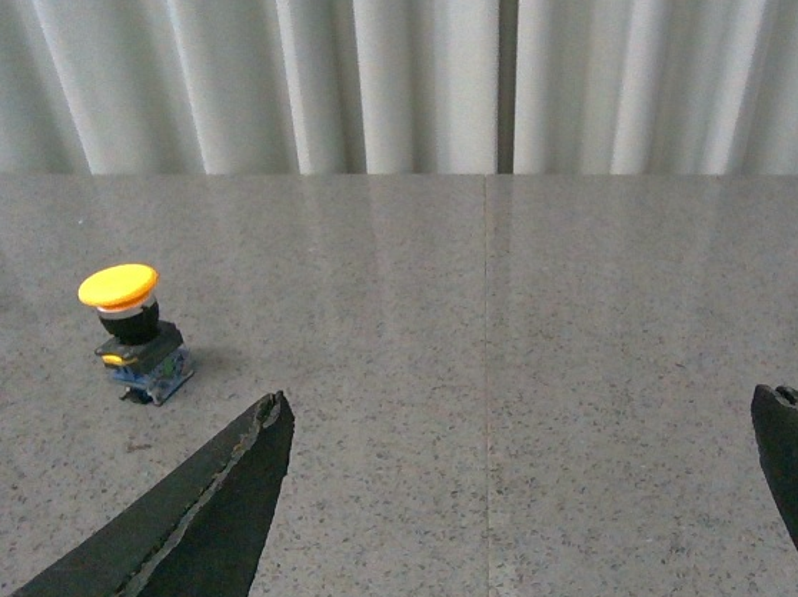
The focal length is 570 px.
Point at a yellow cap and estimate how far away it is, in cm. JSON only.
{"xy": [116, 287], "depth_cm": 30.3}
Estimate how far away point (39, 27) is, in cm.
62.6
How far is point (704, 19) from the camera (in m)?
0.616
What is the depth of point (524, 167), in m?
0.699
